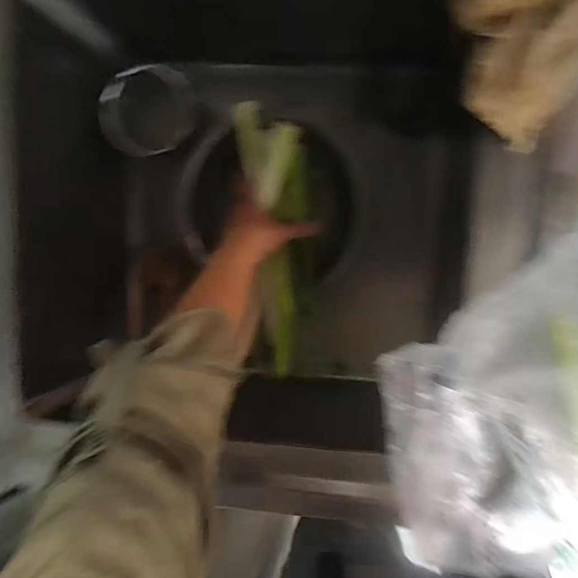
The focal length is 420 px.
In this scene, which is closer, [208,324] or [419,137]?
[208,324]

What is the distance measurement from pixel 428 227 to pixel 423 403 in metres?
0.37

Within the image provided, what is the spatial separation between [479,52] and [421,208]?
11.35 inches

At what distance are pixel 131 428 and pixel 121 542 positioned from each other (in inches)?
3.37

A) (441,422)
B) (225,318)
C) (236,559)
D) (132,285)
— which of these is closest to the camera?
(441,422)

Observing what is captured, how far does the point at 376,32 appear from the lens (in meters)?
0.52

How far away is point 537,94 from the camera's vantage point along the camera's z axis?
0.36 meters

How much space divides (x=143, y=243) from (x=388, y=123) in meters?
0.42

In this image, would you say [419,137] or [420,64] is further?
[419,137]

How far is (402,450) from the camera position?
0.34m

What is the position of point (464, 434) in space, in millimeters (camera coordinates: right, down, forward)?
(165, 136, 372)

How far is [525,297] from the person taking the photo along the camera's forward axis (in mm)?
382

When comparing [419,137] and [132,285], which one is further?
[132,285]

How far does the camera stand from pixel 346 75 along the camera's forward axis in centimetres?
54.7

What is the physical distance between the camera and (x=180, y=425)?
329 mm

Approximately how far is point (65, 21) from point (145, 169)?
19.7cm

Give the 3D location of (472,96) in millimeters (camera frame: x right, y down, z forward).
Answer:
(168, -176, 371)

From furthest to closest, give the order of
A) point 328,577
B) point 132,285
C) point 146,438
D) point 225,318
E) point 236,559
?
point 236,559, point 132,285, point 328,577, point 225,318, point 146,438

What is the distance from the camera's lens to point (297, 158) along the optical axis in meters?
0.57

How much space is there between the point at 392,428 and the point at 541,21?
0.37 metres

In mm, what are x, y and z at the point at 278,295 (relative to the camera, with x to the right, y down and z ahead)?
(-11, 10, 573)

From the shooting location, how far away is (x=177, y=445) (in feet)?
1.06

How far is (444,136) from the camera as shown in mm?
585
